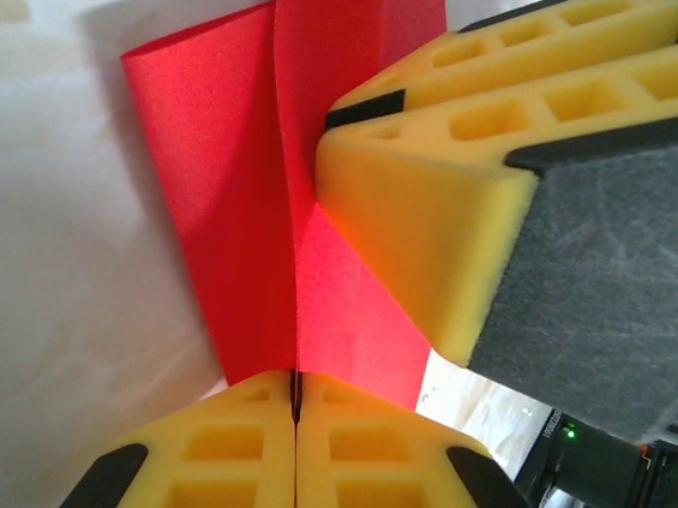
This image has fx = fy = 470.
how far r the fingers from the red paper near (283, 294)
approximately 2.0 cm
